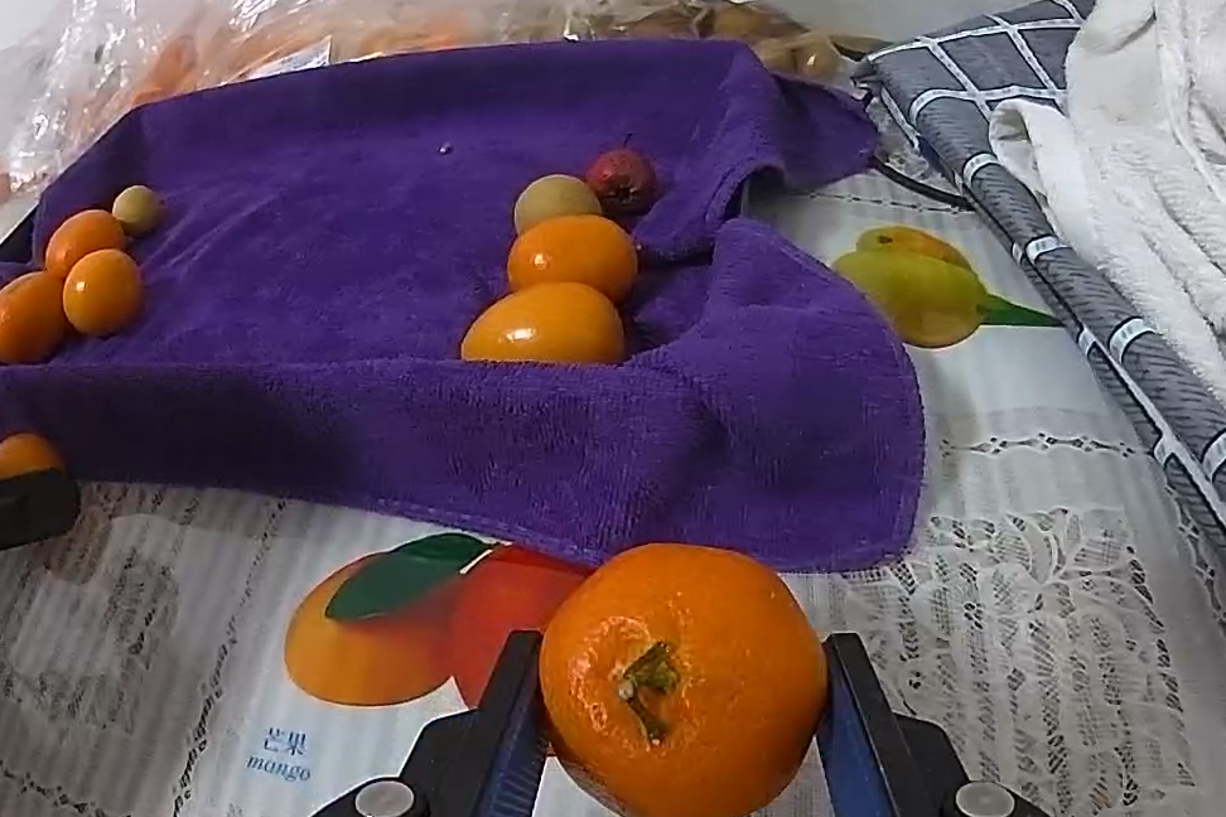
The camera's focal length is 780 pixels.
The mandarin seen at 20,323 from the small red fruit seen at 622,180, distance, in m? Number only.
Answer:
0.24
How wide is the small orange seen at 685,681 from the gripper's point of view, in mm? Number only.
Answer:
40
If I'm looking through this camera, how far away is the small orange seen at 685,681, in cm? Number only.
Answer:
10
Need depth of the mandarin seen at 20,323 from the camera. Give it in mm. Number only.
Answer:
212
